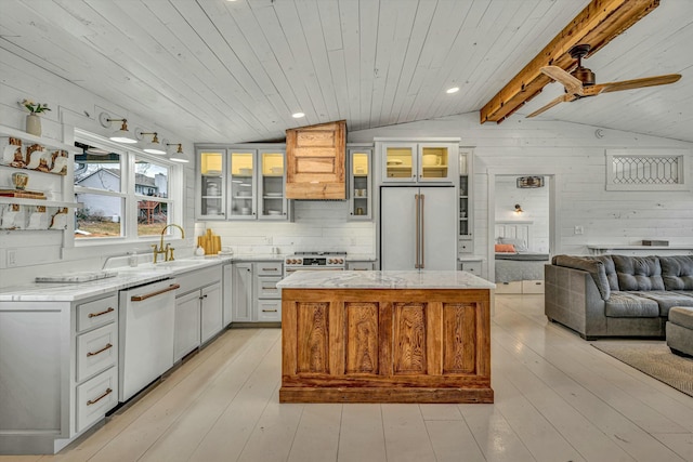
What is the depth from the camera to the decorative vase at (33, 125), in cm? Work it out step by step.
Edges: (33, 113), (33, 135)
Real size parallel to the image plane ≈ 14.4 cm
Size in the image = 135 - 113 = 22 px
Focal length ≈ 390 px
Depth = focal length · real size / size in the image = 390 · 14.4 / 22 = 255.3 cm
